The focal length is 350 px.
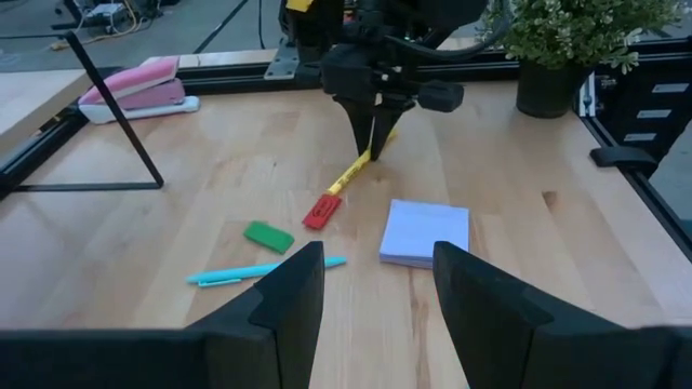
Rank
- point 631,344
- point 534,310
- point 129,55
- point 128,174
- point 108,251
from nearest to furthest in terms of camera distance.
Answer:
point 631,344 → point 534,310 → point 108,251 → point 128,174 → point 129,55

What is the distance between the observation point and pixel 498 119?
0.456 metres

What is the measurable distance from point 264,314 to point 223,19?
4.116 m

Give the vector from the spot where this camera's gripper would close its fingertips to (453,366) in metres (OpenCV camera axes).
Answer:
(0.063, 0.100, 0.134)

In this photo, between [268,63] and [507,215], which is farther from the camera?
[268,63]

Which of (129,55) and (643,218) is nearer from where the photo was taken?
(643,218)

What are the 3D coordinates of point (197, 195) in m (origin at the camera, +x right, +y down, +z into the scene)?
(-0.173, -0.003, 0.399)

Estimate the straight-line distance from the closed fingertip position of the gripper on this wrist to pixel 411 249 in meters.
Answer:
0.208

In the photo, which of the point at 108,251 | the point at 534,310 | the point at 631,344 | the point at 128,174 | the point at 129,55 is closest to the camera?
the point at 631,344

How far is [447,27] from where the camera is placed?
282 millimetres

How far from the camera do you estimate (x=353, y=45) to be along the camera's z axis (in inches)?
12.90

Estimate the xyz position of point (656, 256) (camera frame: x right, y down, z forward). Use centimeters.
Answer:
(26.0, 5.0, 29.2)

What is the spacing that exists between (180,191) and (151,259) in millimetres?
97

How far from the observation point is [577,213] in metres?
0.333

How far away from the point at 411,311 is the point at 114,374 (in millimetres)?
260

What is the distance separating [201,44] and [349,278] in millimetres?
3373

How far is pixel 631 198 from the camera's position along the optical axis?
34.1cm

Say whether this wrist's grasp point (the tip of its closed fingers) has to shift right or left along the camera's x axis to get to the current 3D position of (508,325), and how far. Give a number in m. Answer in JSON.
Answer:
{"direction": "right", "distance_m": 0.020}

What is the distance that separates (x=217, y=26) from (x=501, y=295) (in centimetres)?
396.4

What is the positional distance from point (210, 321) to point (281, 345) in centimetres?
1.3

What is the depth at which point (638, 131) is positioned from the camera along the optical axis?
565 mm

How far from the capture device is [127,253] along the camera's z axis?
346mm

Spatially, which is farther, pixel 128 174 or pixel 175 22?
pixel 175 22

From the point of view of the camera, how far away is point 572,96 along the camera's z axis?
427 millimetres

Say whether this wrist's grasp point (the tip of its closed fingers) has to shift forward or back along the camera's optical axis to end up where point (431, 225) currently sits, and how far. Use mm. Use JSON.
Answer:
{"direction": "forward", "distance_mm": 221}

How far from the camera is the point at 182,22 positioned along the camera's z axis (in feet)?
11.793

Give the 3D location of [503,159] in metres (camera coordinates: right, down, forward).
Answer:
(0.177, -0.044, 0.399)
